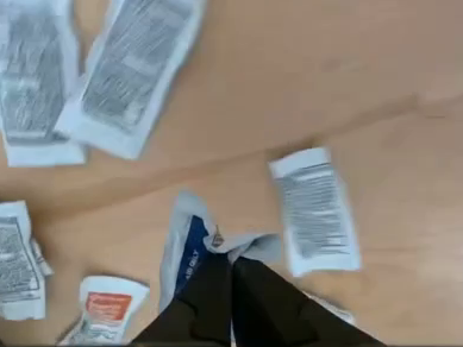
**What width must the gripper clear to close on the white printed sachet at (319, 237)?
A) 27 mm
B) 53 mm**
A)

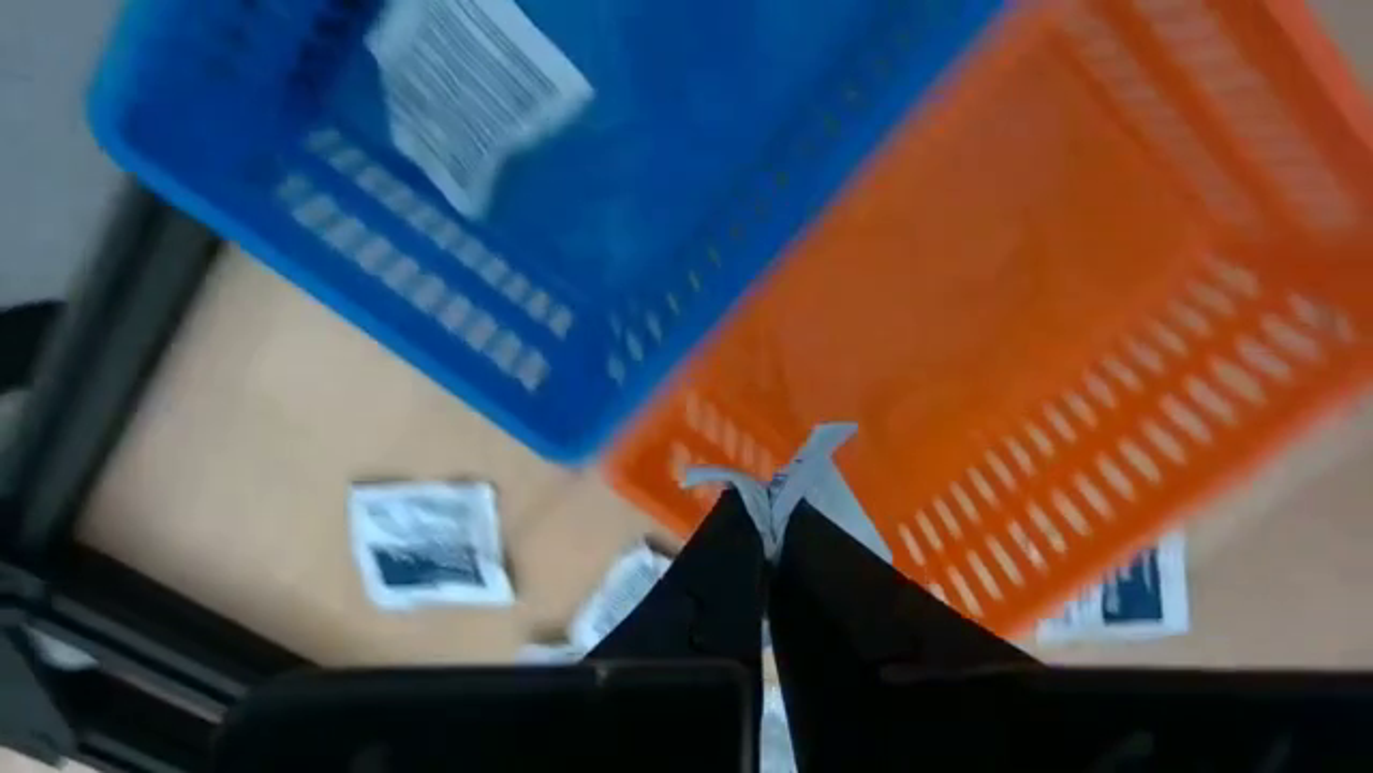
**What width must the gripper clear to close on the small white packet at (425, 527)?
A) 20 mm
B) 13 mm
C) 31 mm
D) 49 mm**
D)

